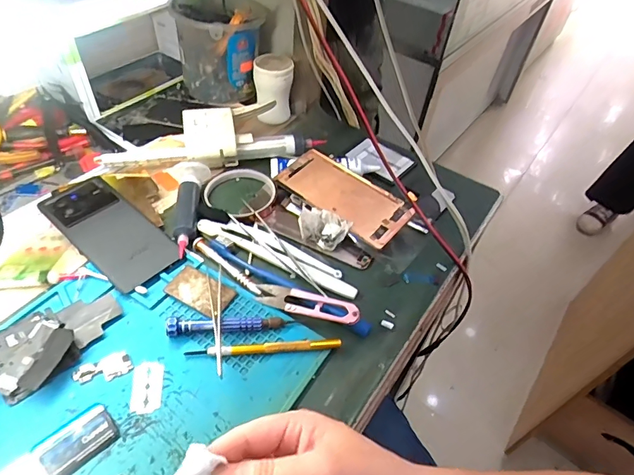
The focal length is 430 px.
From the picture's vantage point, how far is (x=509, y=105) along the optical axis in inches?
96.65

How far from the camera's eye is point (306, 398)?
1.191 ft

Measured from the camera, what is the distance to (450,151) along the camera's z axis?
2.173 metres

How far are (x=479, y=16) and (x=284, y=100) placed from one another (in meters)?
0.923

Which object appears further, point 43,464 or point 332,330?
point 332,330

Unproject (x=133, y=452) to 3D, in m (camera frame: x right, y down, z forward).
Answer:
(-0.137, 0.161, 0.323)

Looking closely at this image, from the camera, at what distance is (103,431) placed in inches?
13.01

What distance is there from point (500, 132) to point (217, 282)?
2.251m

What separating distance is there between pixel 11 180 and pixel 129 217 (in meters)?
0.161

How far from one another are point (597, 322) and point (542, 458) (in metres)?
0.408

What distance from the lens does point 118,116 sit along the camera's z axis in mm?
610

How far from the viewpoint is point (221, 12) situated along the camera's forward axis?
24.47 inches

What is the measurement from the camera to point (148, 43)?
2.328 feet

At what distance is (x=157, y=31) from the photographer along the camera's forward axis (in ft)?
2.307

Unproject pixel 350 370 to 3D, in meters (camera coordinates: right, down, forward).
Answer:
(0.030, 0.118, 0.384)

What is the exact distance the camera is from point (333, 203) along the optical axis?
0.498 meters

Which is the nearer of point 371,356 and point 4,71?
point 371,356

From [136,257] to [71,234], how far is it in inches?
3.03

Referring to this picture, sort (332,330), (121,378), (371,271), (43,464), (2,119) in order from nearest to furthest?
(43,464)
(121,378)
(332,330)
(371,271)
(2,119)

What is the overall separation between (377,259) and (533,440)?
913 mm

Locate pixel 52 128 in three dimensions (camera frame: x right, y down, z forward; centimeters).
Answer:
(-32.0, -13.2, 52.4)

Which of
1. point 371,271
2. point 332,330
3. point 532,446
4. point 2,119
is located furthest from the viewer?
point 532,446

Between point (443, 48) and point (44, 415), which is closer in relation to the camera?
point (44, 415)
